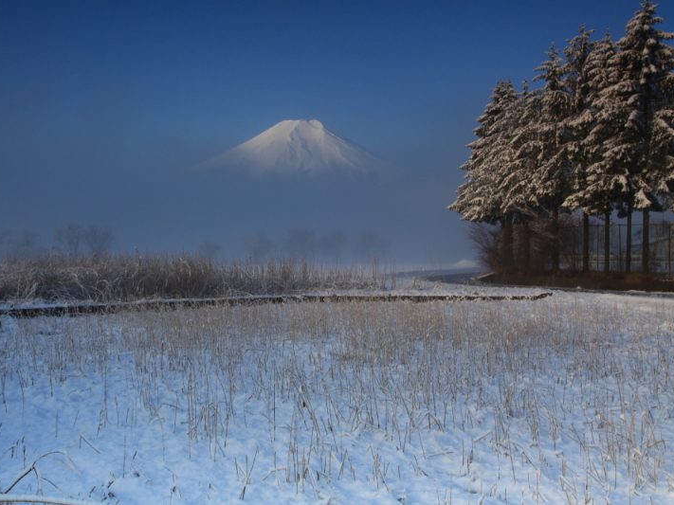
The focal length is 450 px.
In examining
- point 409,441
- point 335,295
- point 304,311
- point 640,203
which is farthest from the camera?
point 640,203

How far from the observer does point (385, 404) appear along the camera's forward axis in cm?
428

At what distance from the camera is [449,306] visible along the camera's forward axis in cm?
952

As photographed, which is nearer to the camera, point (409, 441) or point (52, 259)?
point (409, 441)

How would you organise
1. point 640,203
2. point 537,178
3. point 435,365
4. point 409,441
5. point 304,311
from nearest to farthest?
point 409,441 < point 435,365 < point 304,311 < point 640,203 < point 537,178

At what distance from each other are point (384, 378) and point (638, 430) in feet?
7.24

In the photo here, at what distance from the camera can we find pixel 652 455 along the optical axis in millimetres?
3438

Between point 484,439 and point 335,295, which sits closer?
point 484,439

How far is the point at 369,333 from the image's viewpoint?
6.72 metres

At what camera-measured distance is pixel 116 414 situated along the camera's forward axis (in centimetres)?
395

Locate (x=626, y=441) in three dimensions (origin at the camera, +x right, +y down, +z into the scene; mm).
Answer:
(2256, 1483, 3583)

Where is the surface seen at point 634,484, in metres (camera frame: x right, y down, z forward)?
(1.94, 1.52, 3.00)

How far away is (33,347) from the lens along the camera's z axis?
5.67 meters

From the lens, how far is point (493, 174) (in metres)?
22.6

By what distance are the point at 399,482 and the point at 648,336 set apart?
5947 mm

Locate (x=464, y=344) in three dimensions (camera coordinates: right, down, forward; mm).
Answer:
(1779, 1284, 6305)

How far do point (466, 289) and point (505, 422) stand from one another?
1063 centimetres

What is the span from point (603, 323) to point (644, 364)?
88.4 inches

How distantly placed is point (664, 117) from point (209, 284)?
17226mm

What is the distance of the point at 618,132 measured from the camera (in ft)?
57.6

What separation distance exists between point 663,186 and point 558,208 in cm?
583

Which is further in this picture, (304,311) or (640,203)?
(640,203)

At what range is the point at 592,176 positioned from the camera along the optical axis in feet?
56.9
